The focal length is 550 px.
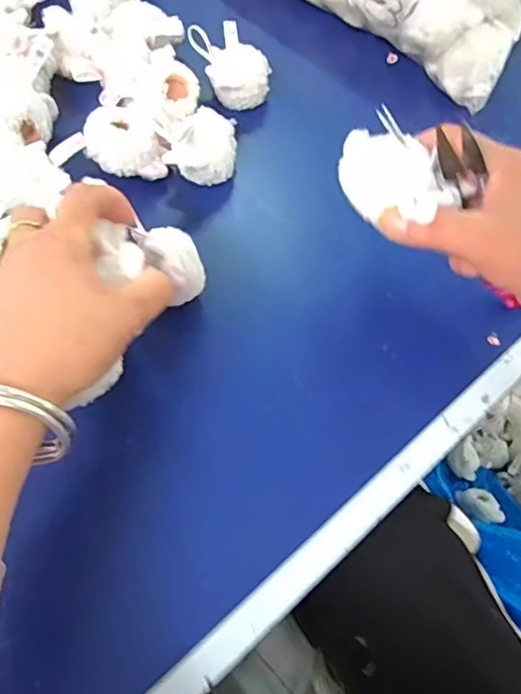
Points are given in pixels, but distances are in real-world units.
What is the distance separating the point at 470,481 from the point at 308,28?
2.262ft

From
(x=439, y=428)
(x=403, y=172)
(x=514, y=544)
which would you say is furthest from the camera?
(x=514, y=544)

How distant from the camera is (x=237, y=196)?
1.475 ft

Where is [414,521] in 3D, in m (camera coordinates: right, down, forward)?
(0.111, 0.126, 0.395)

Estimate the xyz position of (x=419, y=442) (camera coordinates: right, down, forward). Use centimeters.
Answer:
(10.6, 6.3, 36.3)

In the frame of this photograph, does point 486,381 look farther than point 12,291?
Yes

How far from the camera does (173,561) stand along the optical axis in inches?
14.10

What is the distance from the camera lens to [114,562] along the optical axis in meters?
0.342

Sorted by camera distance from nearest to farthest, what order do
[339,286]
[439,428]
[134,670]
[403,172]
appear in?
[403,172], [134,670], [439,428], [339,286]

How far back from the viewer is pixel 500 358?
39.2cm

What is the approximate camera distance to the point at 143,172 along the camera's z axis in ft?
1.418

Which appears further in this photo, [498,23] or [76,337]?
[498,23]

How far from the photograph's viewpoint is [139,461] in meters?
0.364

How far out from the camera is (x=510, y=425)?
91.0 centimetres

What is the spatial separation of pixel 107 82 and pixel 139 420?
290 mm

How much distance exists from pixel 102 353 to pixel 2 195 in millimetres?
198

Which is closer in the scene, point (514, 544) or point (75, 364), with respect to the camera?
point (75, 364)

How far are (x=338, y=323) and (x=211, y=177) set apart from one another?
15.3 centimetres

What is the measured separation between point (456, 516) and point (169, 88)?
416 mm

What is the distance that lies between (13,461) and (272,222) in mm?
275

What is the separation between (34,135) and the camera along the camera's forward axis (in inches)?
17.15

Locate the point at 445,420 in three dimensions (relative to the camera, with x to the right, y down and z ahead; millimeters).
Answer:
(125, 50, 370)

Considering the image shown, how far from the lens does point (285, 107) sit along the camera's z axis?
503 mm
